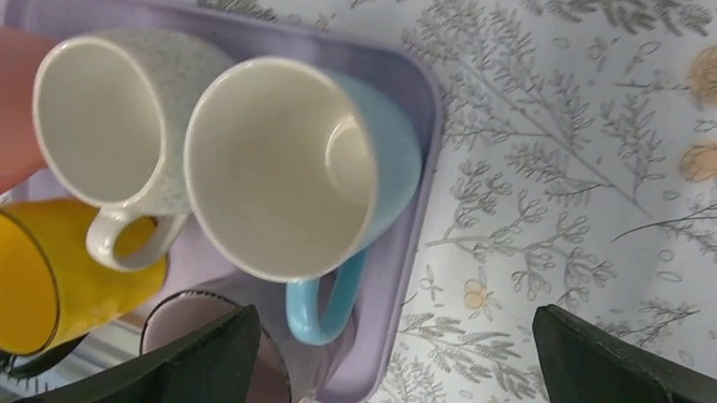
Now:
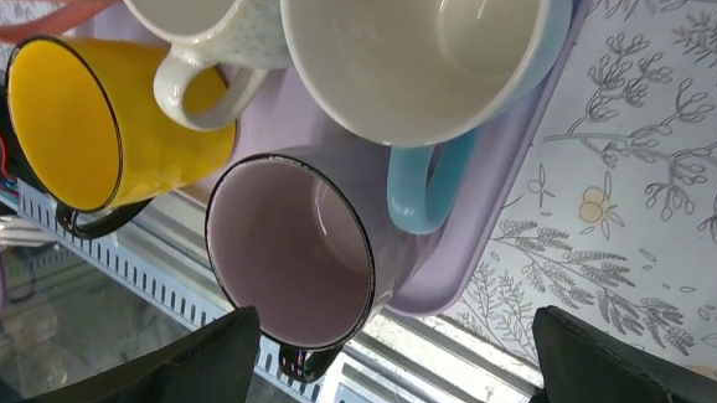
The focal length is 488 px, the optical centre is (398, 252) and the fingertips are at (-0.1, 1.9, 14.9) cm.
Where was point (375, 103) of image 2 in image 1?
[271, 247]
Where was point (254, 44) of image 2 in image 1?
[172, 201]
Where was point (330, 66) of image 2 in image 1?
[232, 223]
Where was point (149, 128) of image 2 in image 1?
[84, 273]
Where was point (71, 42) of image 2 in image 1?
[7, 208]
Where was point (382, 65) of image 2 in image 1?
[277, 212]
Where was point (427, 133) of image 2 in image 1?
[314, 267]
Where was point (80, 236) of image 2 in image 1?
[17, 376]
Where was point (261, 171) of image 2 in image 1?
[186, 305]
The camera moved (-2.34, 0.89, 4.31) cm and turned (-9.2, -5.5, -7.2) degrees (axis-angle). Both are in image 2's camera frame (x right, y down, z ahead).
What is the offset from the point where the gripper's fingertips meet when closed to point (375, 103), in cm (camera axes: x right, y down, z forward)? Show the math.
In image 1: (271, 247)
Lens distortion: small
Corrected for the turn = (271, 247) rotated by (9.2, 5.5, 7.2) degrees = (325, 156)
Parallax in y = 156 - 103 = 53 px
Pixels from centre = 156 - 252 = -96 px
Depth = (focal length · move down - pixels from centre · move ahead) / parallax = (488 · 0.89 - (-96) · 4.31) / 53 = (434.32 - (-413.76)) / 53 = 848.08 / 53 = 16.0 cm
Right of the camera = (x - centre x) · depth / focal length = (375 - 398) · 16.0 / 488 = -0.8 cm
Down from the camera = (y - centre y) · depth / focal length = (103 - 252) · 16.0 / 488 = -4.9 cm
Offset = (right, down, depth) - fingertips = (-0.8, -4.9, 16.0) - (-0.1, 1.9, 14.9) = (-0.7, -6.8, 1.1) cm
If I closed now, would that point be between the fingertips? no
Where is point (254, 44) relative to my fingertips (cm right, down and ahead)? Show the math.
In image 1: (172, 201)
Lens distortion: small
Corrected for the turn = (172, 201) rotated by (9.2, 5.5, 7.2) degrees = (233, 98)
Parallax in y = 98 - 44 = 54 px
Pixels from centre = 98 - 252 = -154 px
Depth = (focal length · move down - pixels from centre · move ahead) / parallax = (488 · 0.89 - (-154) · 4.31) / 54 = (434.32 - (-663.74)) / 54 = 1098.06 / 54 = 20.3 cm
Right of the camera = (x - centre x) · depth / focal length = (254 - 398) · 20.3 / 488 = -6.0 cm
Down from the camera = (y - centre y) · depth / focal length = (44 - 252) · 20.3 / 488 = -8.7 cm
Offset = (right, down, depth) - fingertips = (-6.0, -8.7, 20.3) - (-0.1, 1.9, 14.9) = (-5.9, -10.6, 5.4) cm
If I closed now, would that point be between the fingertips? no
